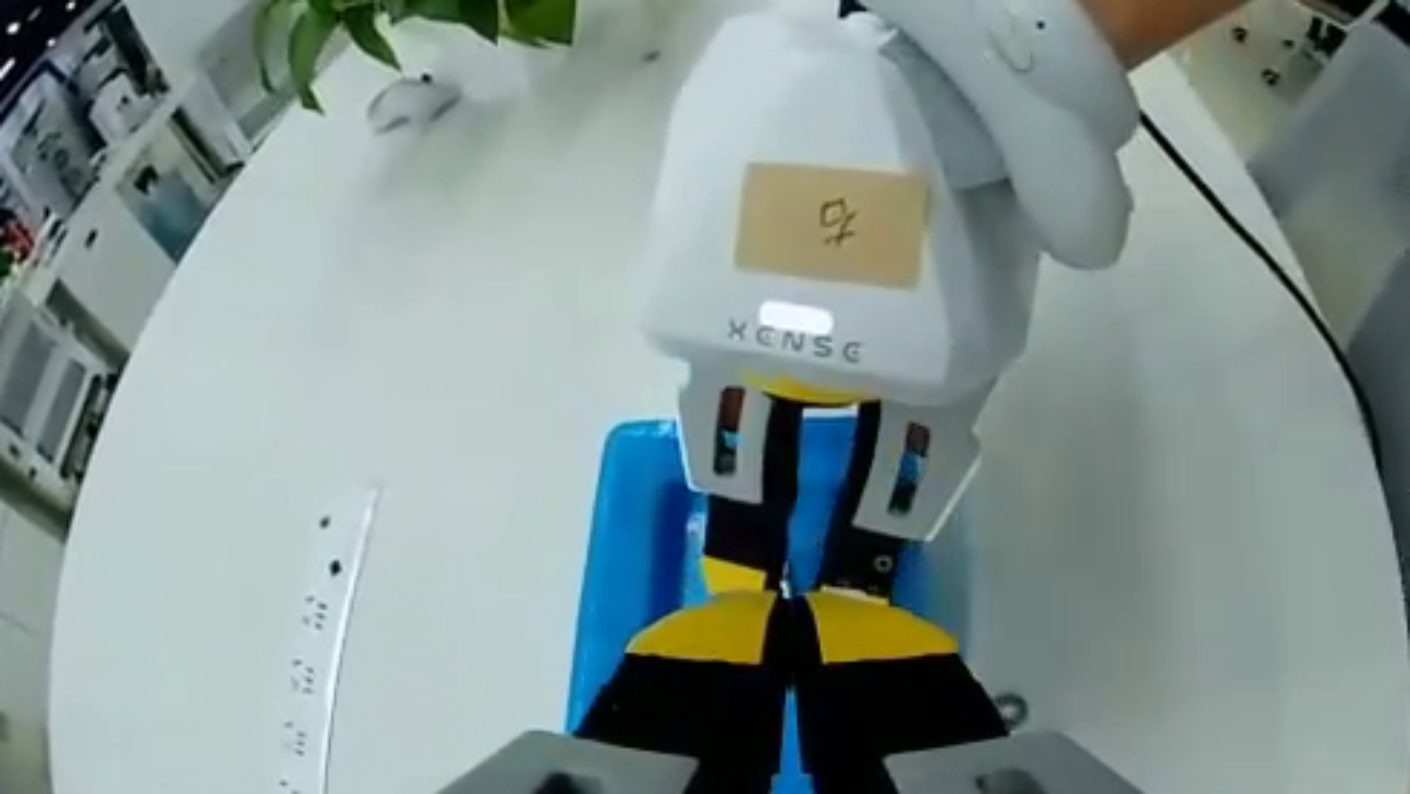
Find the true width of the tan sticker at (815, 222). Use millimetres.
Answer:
15 mm.
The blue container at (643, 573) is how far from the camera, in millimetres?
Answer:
236 mm.
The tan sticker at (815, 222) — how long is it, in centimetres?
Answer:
2.6 cm.
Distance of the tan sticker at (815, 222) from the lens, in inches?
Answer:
3.2 in.
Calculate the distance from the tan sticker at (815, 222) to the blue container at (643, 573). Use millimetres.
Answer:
206 mm.
